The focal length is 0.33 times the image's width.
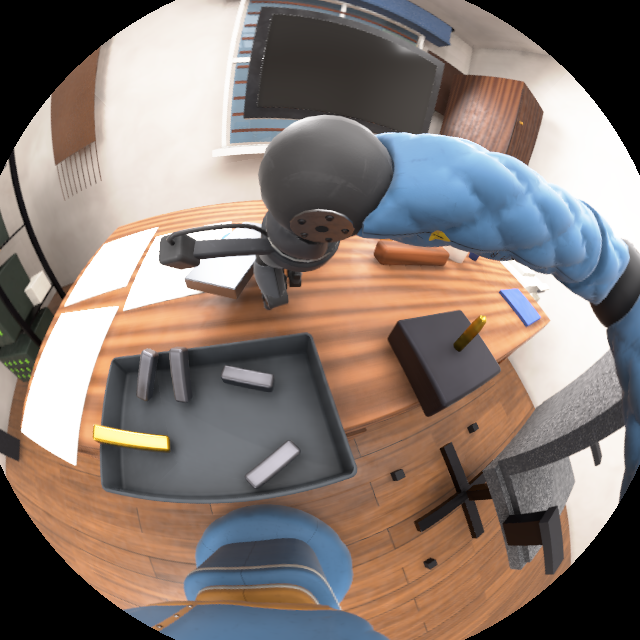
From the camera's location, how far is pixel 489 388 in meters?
1.09

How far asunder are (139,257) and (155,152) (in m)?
1.45

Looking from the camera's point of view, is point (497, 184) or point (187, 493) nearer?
point (497, 184)

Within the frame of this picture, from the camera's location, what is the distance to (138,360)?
0.18 metres

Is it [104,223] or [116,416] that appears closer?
[116,416]

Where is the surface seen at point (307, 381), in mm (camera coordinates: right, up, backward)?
(-14, -71, -238)

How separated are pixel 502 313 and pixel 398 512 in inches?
35.67

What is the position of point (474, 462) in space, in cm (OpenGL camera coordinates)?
(86.0, -79.3, -76.3)

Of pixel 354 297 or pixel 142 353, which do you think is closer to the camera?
pixel 142 353

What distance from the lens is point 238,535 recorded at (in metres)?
0.39

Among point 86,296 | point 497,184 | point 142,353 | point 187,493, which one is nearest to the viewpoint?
point 497,184

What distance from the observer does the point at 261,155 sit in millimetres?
1220

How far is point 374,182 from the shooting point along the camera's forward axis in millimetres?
74

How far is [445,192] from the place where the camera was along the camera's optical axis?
2.55 inches

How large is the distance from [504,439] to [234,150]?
2537 mm

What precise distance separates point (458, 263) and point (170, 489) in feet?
2.56

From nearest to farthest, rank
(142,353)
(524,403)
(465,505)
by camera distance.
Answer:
(142,353) < (465,505) < (524,403)

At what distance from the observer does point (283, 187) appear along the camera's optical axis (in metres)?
0.07

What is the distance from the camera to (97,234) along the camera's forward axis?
1.04 m

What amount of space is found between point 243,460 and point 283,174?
229mm

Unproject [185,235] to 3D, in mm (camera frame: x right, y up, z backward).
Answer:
(-78, 49, -98)

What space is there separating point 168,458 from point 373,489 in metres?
0.90

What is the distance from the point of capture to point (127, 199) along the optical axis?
1.01m
